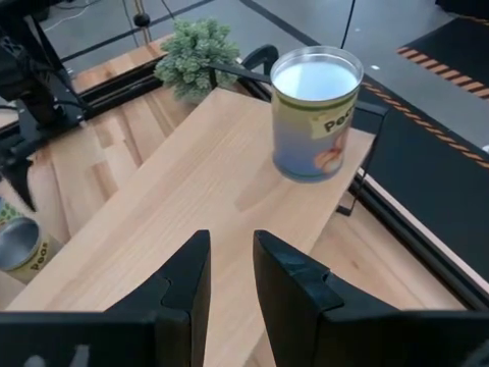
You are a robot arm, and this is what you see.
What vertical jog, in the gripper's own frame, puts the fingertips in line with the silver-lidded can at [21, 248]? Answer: Down 15.4 cm.
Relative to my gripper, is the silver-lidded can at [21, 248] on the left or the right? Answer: Left.
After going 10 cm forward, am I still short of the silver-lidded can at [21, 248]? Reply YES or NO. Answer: YES.
